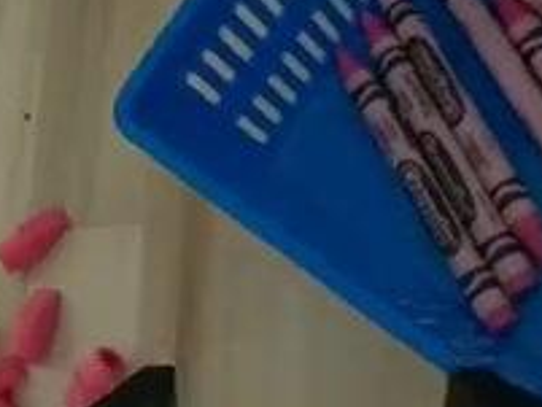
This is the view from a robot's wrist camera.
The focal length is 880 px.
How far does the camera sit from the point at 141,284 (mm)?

263 millimetres.

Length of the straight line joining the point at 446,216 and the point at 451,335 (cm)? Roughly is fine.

4 centimetres.

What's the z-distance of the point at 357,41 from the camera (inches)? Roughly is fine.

10 inches.

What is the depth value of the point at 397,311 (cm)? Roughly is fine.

17 centimetres.

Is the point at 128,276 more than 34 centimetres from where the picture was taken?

No.

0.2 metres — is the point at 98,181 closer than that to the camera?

No.

